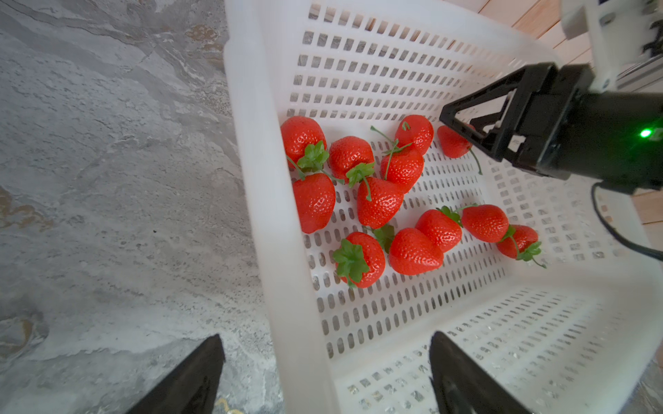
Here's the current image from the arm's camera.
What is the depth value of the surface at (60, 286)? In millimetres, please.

131

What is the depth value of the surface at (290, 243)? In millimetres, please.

82

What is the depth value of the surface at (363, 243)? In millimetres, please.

174

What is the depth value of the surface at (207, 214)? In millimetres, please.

170

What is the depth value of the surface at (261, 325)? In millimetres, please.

166

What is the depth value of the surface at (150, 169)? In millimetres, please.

163

